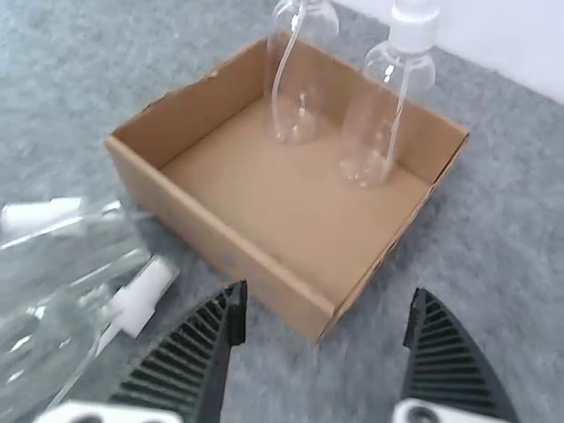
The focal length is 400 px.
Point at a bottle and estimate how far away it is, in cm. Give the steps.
Location: (398, 68)
Edge pixels: (361, 74), (415, 101)
Apparent size = √((415 - 361)² + (101 - 74)²) = 60 px
Physical size ≈ 3.3 cm
Distance = focal length · physical size / apparent size = 400 · 3.3 / 60 = 22.0 cm
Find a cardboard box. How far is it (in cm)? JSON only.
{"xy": [267, 209], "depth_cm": 26.4}
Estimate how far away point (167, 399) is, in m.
0.073
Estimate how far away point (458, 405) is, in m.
0.079
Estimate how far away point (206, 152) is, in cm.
28.5
